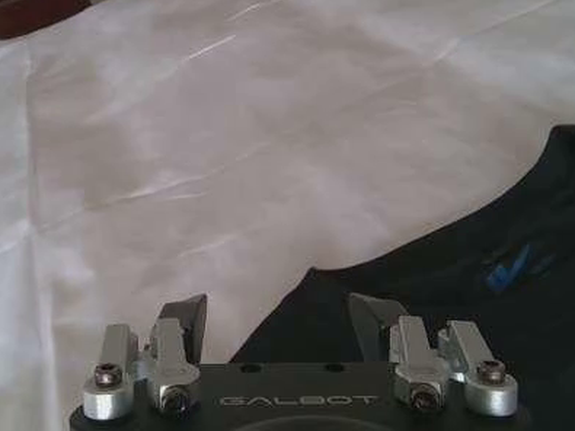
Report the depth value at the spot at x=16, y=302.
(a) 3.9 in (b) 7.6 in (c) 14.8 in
c
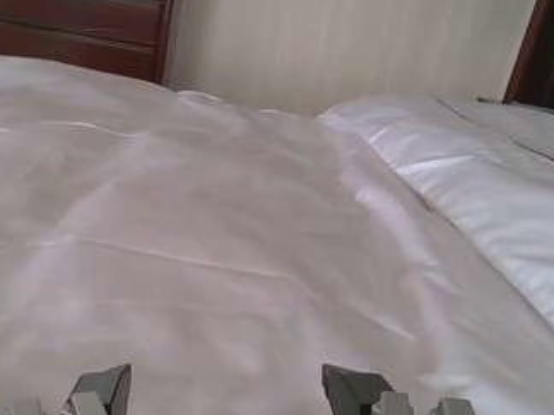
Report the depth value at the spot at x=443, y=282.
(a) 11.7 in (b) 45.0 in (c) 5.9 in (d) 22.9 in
d
